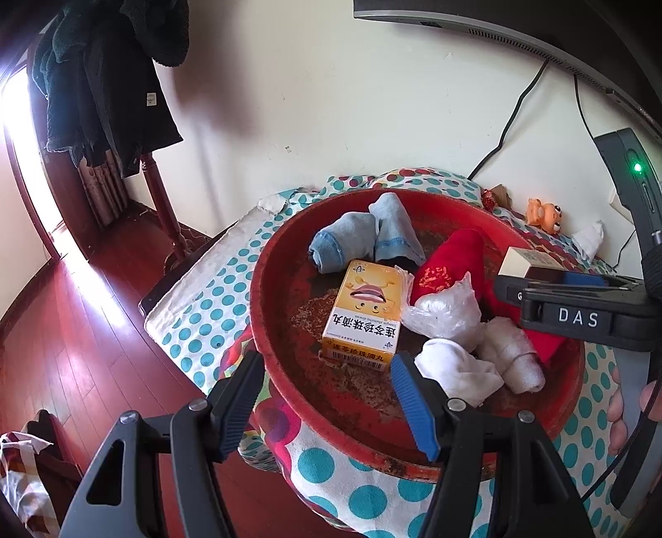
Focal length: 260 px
### Check whether the coat stand located at (163, 205) lies at a greater depth than the yellow cartoon box located at (364, 315). Answer yes or no.
Yes

### Could you tell me how far apart the coat stand located at (163, 205) and the plastic bag located at (447, 311) really are?
About 967 mm

### Which one is less deep in the scene, the plastic bag located at (447, 311) or the surface at (424, 392)?
The surface at (424, 392)

### How far away from the viewer does the surface at (432, 470) sit?
About 98 mm

### whats closer to the camera the surface at (108, 289) or the surface at (233, 102)
The surface at (233, 102)

### Depth estimate for the surface at (277, 126), please.
About 561 mm

